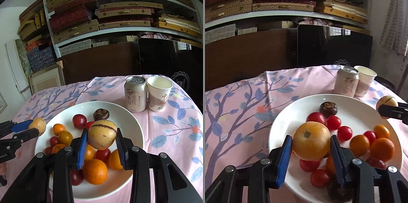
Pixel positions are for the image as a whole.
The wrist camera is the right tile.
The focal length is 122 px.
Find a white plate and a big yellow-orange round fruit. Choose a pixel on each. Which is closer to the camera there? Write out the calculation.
White plate: at (288, 121), depth ≈ 23.5 cm
Big yellow-orange round fruit: at (311, 144), depth ≈ 10.9 cm
Depths: 10.9 < 23.5
Closer: big yellow-orange round fruit
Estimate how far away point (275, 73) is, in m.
0.435
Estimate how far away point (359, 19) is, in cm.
101.8
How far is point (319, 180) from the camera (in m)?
0.142
